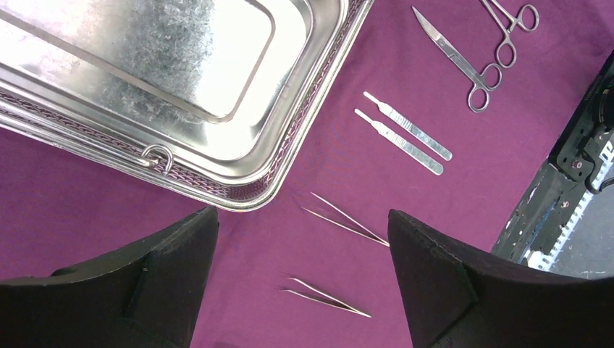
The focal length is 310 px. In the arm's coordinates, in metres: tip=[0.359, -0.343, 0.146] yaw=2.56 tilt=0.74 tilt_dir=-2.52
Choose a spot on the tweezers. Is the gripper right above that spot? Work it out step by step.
Tweezers: at (326, 300)
Where the gripper would land: (275, 188)
Offset right in the image ≈ 0.068 m
Offset up in the image ≈ -0.138 m
Image right, in the arm's axes = (cos(yaw), sin(yaw)) = (cos(2.56), sin(2.56)) = (-0.836, 0.549)
Image up, in the arm's axes = (-sin(yaw), cos(yaw)) = (-0.549, -0.836)
Move = offset right * image right + offset up * image up = 0.068 * (-0.836, 0.549) + (-0.138) * (-0.549, -0.836) = (0.019, 0.153) m
Goal = tip + move = (0.359, -0.343) + (0.019, 0.153) = (0.378, -0.190) m
Distance to move = sqrt(0.019^2 + 0.153^2) = 0.154 m
Lined up (within 0.02 m)? 0.154 >= 0.02, so no
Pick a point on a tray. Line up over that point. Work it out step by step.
Tray: at (171, 87)
Where the gripper would land: (275, 188)
Offset right in the image ≈ -0.062 m
Offset up in the image ≈ 0.066 m
Image right, in the arm's axes = (cos(yaw), sin(yaw)) = (cos(2.56), sin(2.56)) = (-0.836, 0.549)
Image up, in the arm's axes = (-sin(yaw), cos(yaw)) = (-0.549, -0.836)
Move = offset right * image right + offset up * image up = -0.062 * (-0.836, 0.549) + 0.066 * (-0.549, -0.836) = (0.016, -0.089) m
Goal = tip + move = (0.359, -0.343) + (0.016, -0.089) = (0.375, -0.432) m
Distance to move = sqrt(0.016^2 + (-0.089)^2) = 0.090 m
Lined up before moving (within 0.02 m)? 0.090 >= 0.02, so no
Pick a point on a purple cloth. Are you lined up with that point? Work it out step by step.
Purple cloth: at (77, 209)
Where the gripper would land: (275, 188)
Offset right in the image ≈ -0.133 m
Offset up in the image ≈ -0.023 m
Image right, in the arm's axes = (cos(yaw), sin(yaw)) = (cos(2.56), sin(2.56)) = (-0.836, 0.549)
Image up, in the arm's axes = (-sin(yaw), cos(yaw)) = (-0.549, -0.836)
Move = offset right * image right + offset up * image up = -0.133 * (-0.836, 0.549) + (-0.023) * (-0.549, -0.836) = (0.124, -0.054) m
Goal = tip + move = (0.359, -0.343) + (0.124, -0.054) = (0.483, -0.397) m
Distance to move = sqrt(0.124^2 + (-0.054)^2) = 0.135 m
Lined up (within 0.02 m)? 0.135 >= 0.02, so no
